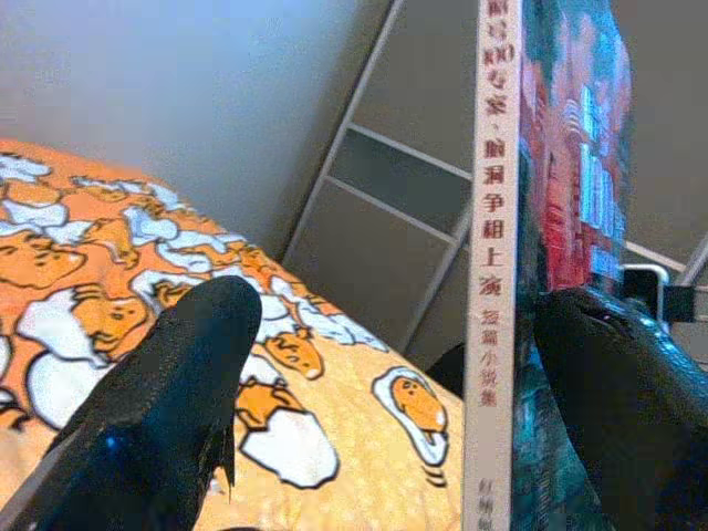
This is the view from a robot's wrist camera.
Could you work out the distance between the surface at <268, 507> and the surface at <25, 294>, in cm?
Around 39.3 centimetres.
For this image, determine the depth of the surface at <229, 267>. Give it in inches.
About 35.4 inches.
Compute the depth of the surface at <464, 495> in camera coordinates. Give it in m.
Estimated at 0.078 metres.
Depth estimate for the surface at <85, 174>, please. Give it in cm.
Its depth is about 102.1 centimetres.
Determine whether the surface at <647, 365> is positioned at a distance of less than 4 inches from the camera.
yes
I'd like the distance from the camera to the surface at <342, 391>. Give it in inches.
It's about 26.3 inches away.
